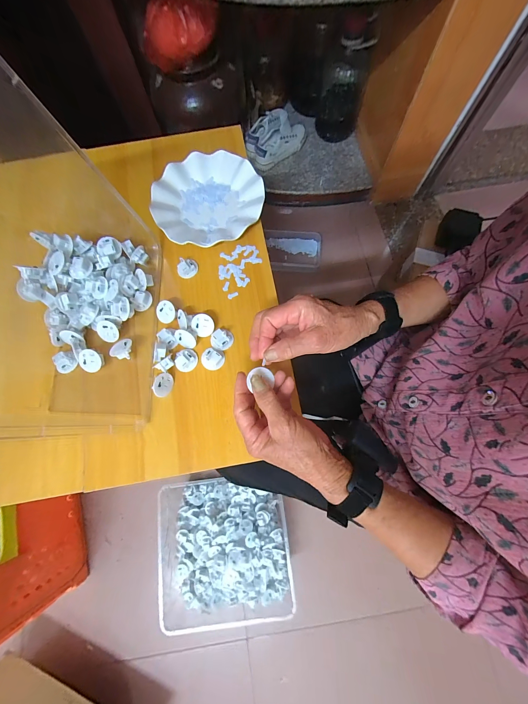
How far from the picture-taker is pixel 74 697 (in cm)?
62.2

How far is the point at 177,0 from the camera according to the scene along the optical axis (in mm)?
662

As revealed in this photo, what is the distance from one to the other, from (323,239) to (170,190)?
0.729 metres

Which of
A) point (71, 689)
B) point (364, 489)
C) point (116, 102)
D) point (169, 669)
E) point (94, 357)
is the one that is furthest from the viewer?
point (116, 102)

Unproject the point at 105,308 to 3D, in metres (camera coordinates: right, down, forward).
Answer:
(-0.230, -0.063, 0.389)

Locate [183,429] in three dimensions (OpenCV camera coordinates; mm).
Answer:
(-111, 106, 367)

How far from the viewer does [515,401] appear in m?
0.199

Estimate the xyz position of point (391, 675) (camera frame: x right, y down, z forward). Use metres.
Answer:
(0.425, 1.079, 0.893)

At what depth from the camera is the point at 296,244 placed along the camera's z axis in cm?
102.3

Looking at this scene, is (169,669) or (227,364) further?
(169,669)

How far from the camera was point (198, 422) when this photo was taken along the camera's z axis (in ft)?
1.211

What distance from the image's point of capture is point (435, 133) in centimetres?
84.1

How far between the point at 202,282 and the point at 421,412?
13.82 inches

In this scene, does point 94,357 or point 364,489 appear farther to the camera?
point 94,357

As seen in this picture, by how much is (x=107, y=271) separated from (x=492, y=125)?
5.008 feet

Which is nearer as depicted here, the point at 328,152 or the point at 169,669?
the point at 169,669

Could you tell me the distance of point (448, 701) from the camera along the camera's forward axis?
0.840 meters

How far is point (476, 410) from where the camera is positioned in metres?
0.235

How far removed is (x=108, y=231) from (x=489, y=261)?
513 mm

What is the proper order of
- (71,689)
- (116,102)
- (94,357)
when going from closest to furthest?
1. (94,357)
2. (71,689)
3. (116,102)

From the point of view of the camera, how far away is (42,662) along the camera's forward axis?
65.4 centimetres

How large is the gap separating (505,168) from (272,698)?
202.2cm

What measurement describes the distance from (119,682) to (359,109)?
73.56 inches
